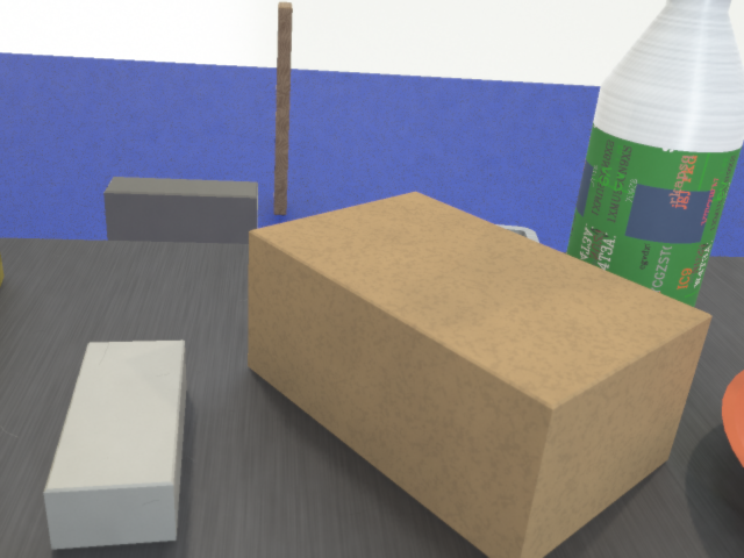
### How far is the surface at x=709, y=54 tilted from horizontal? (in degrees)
61

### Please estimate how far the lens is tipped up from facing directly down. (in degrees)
64

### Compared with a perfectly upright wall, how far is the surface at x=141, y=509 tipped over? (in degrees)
0

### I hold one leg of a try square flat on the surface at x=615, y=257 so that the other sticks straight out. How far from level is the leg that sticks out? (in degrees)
0

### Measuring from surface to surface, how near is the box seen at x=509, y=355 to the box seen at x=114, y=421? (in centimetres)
3.0

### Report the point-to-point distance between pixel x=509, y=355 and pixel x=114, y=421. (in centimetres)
13.6

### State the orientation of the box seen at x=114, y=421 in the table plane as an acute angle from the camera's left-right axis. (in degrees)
80

